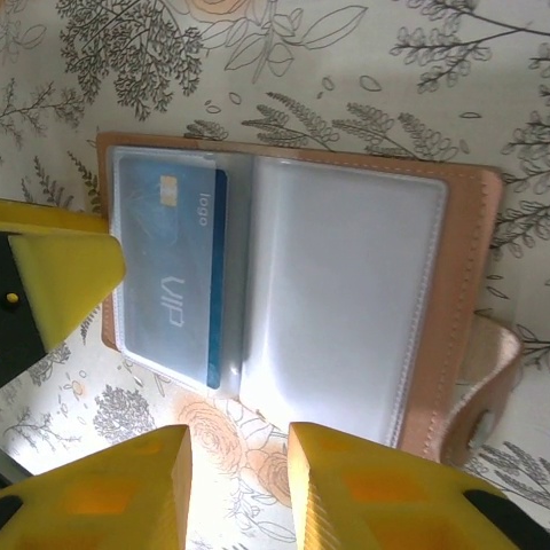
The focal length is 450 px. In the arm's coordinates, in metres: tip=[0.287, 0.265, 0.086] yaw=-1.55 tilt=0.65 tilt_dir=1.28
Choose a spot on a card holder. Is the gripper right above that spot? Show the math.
Card holder: pixel (360, 254)
Going straight down, the gripper lands at: (355, 343)
Error right in the picture ≈ 0.000 m
Error up in the picture ≈ 0.029 m
Picture right, in the arm's axes = (cos(yaw), sin(yaw)) = (cos(-1.55), sin(-1.55)) = (0.021, -1.000)
Picture up, in the arm's axes = (-sin(yaw), cos(yaw)) = (1.000, 0.021)
Move = error right × picture right + error up × picture up = 0.000 × (0.021, -1.000) + 0.029 × (1.000, 0.021) = (0.029, 0.001) m
Goal = tip + move = (0.287, 0.265) + (0.029, 0.001) = (0.316, 0.266) m
Distance to move = √(0.029² + 0.001²) = 0.029 m
Lined up (within 0.02 m)? 0.029 ≥ 0.02, so no
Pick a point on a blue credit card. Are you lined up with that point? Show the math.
Blue credit card: pixel (171, 205)
Going straight down, the gripper lands at: (355, 343)
Error right in the picture ≈ -0.071 m
Error up in the picture ≈ 0.041 m
Picture right, in the arm's axes = (cos(yaw), sin(yaw)) = (cos(-1.55), sin(-1.55)) = (0.021, -1.000)
Picture up, in the arm's axes = (-sin(yaw), cos(yaw)) = (1.000, 0.021)
Move = error right × picture right + error up × picture up = -0.071 × (0.021, -1.000) + 0.041 × (1.000, 0.021) = (0.040, 0.072) m
Goal = tip + move = (0.287, 0.265) + (0.040, 0.072) = (0.327, 0.337) m
Distance to move = √(0.040² + 0.072²) = 0.082 m
Lined up (within 0.02 m)? 0.082 ≥ 0.02, so no
